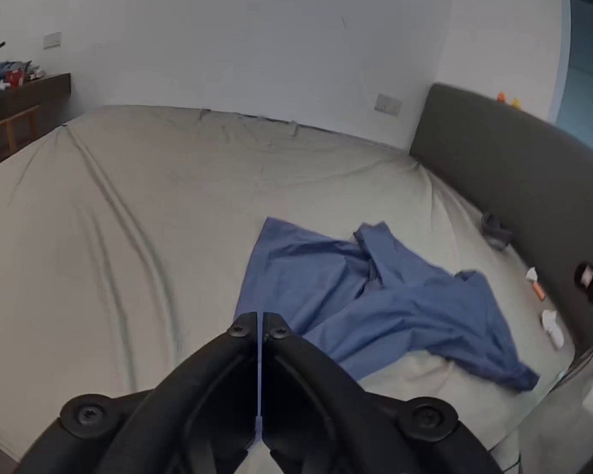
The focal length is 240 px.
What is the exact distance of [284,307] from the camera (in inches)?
14.46

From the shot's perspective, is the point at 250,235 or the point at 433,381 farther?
the point at 250,235

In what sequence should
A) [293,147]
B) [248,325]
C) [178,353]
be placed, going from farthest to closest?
[293,147] > [178,353] > [248,325]

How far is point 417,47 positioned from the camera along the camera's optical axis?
3.438 ft

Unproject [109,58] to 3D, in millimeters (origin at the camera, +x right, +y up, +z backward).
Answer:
(-1040, 1009, -839)

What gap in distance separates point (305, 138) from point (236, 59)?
581 mm

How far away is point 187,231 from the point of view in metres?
0.443

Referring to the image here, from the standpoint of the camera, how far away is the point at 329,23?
0.947m

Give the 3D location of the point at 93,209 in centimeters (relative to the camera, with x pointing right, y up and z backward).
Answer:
(-43.3, 4.8, -40.0)

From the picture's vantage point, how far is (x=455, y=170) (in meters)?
1.068

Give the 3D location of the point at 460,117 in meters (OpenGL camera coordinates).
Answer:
(0.881, 0.577, -0.991)

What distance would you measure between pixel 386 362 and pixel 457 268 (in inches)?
15.31

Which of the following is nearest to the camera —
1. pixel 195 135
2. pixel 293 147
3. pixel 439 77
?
pixel 195 135

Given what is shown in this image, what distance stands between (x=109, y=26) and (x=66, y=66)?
0.417 meters

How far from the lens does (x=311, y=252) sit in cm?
48.4

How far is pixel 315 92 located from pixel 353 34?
41.3cm

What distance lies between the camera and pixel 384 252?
0.487m

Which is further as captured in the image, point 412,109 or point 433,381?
point 412,109

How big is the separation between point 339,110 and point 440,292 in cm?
119.4

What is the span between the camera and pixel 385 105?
1282 mm

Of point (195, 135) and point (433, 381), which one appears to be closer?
point (433, 381)

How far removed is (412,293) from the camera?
16.13 inches

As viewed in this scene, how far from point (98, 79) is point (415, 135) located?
203.4 cm
